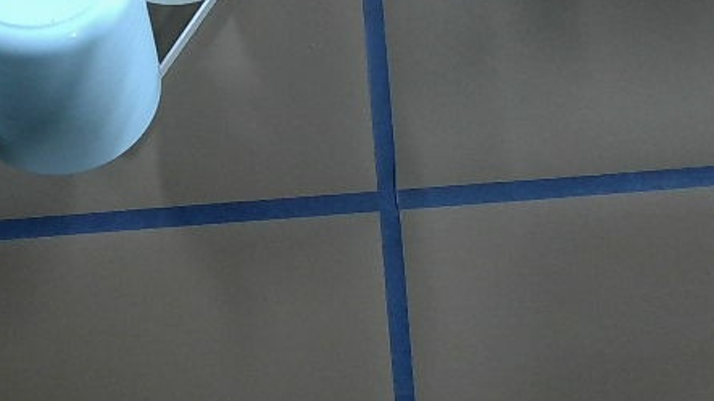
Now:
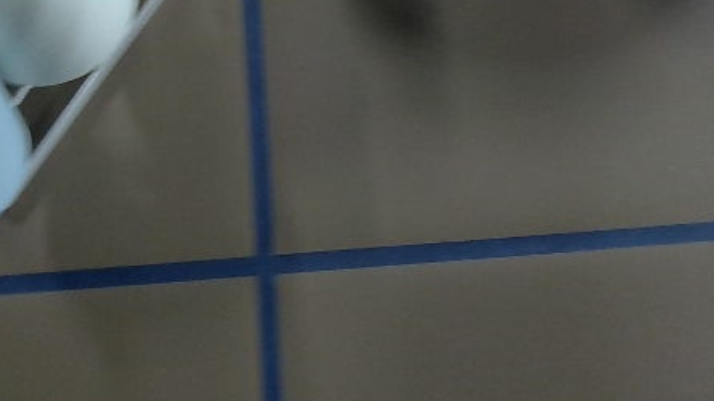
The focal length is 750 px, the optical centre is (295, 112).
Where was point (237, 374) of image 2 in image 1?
[359, 311]
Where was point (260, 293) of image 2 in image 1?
[382, 230]
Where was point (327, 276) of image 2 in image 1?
[452, 210]
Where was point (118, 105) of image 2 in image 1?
[229, 35]
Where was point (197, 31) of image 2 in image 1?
out of view
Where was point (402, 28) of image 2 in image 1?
out of view
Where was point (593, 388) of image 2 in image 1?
out of view
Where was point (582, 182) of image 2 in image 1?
out of view
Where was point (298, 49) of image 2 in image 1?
out of view
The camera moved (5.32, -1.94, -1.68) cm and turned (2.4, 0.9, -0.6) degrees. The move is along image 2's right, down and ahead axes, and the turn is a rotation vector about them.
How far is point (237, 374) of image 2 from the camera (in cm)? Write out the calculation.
In image 1: (359, 311)
Lens distortion: small
With the camera's turn undone = (359, 311) rotated by (-2.4, -0.9, 0.6) degrees = (346, 345)
Shift in x = 346 - 237 = 109 px
Pixels from centre = 346 - 295 = 51 px
Depth = (focal length × move right - pixels from centre × move ahead) / shift = (750 × 5.32 - 51 × (-1.68)) / 109 = (3990 - (-85.68)) / 109 = 4075.68 / 109 = 37.4 cm
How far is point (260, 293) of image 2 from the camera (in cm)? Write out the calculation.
In image 1: (382, 230)
Lens distortion: small
With the camera's turn undone = (382, 230) rotated by (-2.4, -0.9, 0.6) degrees = (369, 263)
Shift in x = 369 - 260 = 109 px
Pixels from centre = 369 - 295 = 74 px
Depth = (focal length × move right - pixels from centre × move ahead) / shift = (750 × 5.32 - 74 × (-1.68)) / 109 = (3990 - (-124.32)) / 109 = 4114.32 / 109 = 37.7 cm
